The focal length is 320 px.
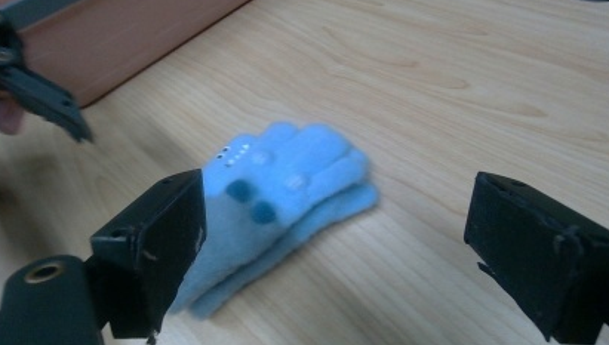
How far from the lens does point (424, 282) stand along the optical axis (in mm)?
158

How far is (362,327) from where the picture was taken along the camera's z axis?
0.151 meters

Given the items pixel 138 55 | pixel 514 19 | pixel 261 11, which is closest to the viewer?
pixel 514 19

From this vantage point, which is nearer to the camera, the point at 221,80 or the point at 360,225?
the point at 360,225

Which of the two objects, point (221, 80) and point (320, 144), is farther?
point (221, 80)

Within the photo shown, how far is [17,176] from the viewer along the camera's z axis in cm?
24.3

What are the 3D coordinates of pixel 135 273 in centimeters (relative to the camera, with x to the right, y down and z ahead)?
(-3.3, 2.0, 6.3)

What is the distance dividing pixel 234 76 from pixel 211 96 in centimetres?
2.8

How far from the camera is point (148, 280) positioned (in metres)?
0.066

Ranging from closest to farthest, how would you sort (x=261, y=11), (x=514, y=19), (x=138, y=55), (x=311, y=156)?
1. (x=311, y=156)
2. (x=514, y=19)
3. (x=138, y=55)
4. (x=261, y=11)

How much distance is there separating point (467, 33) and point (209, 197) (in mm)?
241

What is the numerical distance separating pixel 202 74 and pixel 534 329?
0.930 feet

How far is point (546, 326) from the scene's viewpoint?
0.222ft

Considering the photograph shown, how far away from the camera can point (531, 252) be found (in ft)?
0.233

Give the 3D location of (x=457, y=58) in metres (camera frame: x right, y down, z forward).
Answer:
(0.117, -0.088, 0.247)

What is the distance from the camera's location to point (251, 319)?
0.161m

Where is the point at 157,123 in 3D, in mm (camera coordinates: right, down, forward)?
(-116, -39, 254)

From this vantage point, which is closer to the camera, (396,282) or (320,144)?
(396,282)

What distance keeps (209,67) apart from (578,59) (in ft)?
0.936

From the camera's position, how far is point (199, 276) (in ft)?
0.519

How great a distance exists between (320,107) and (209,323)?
0.518ft

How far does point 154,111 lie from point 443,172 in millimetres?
223

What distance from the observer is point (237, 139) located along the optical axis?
0.211 meters
